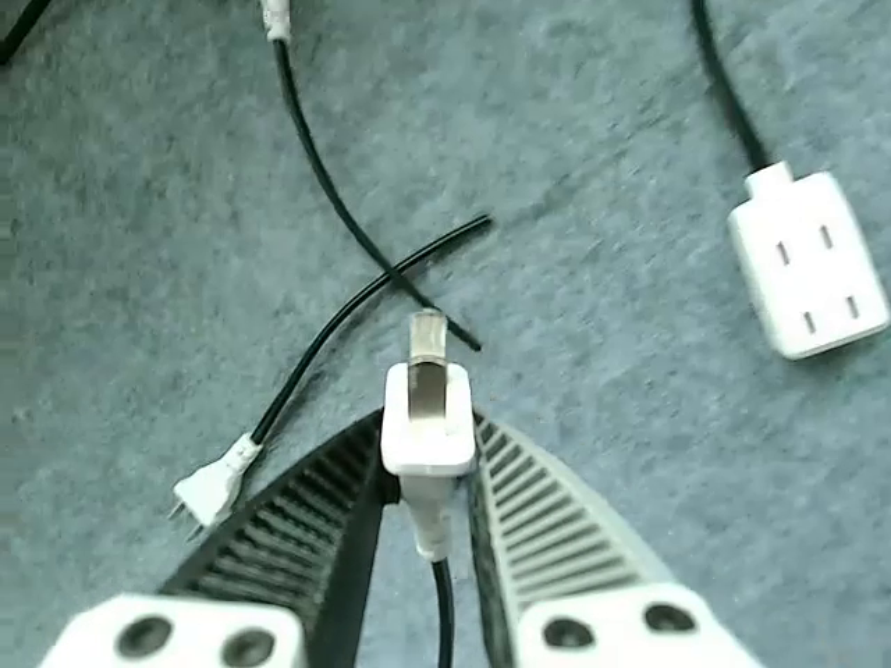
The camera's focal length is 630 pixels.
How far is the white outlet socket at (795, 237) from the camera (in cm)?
18.7
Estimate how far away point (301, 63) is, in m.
0.228
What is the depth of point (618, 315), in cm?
21.7
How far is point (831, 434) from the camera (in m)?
0.208
